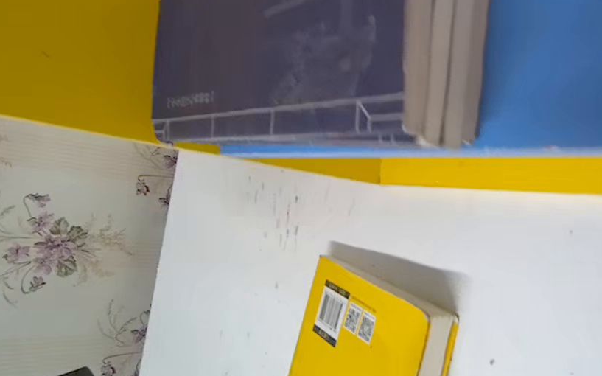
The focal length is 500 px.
Say the depth of pixel <410, 280>. 36.6 cm
Say the depth of pixel <537, 106>. 14.1 cm
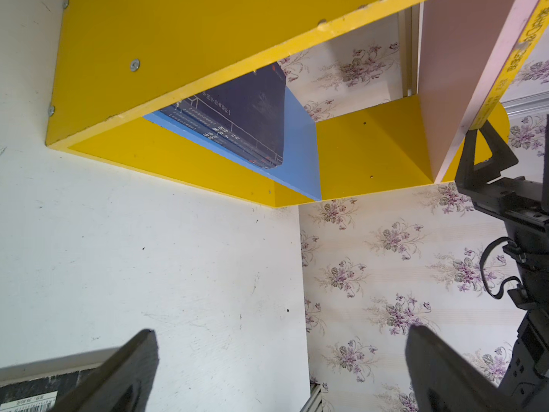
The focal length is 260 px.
Say the depth of pixel <218, 186>. 50.1 cm
Say the depth of pixel <212, 389>. 44.5 cm
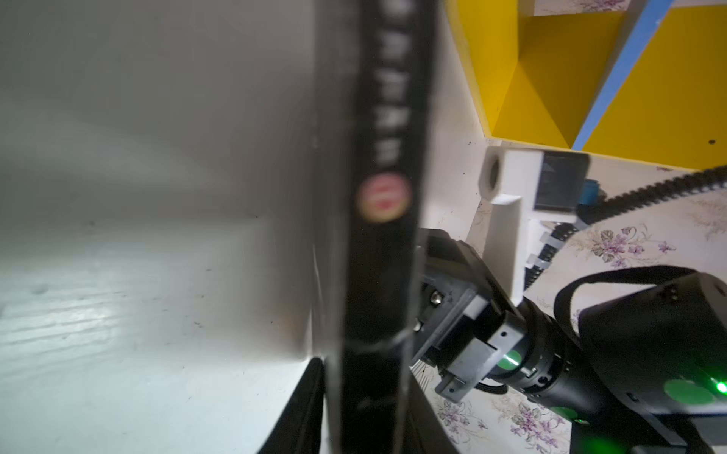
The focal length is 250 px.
Say the depth of pixel <624, 154>. 37.4 cm
Say the depth of pixel <509, 228>. 16.0 cm
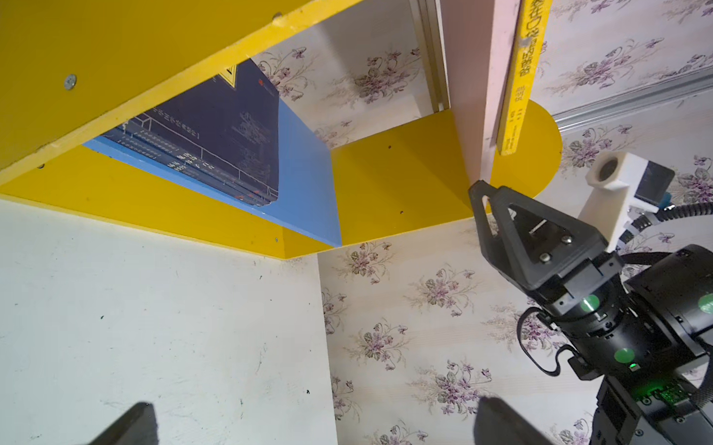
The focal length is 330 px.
Say the depth of pixel <414, 280>. 89.1 cm
Say the depth of pixel <28, 21>. 24.5 cm
